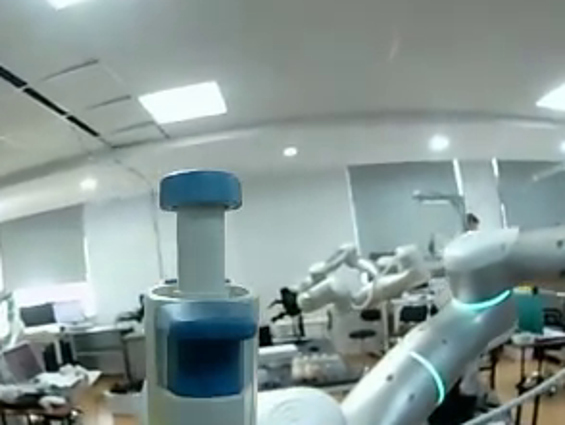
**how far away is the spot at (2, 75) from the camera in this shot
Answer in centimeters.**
The spot at (2, 75) sits about 193.9 centimeters away.

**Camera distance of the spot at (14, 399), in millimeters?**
Its depth is about 1496 millimeters.

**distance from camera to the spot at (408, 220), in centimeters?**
The spot at (408, 220) sits about 535.4 centimeters away.

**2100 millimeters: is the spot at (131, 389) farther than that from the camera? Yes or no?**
yes

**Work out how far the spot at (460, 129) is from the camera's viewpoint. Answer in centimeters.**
Estimated at 404.3 centimeters.

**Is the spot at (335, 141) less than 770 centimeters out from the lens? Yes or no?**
yes

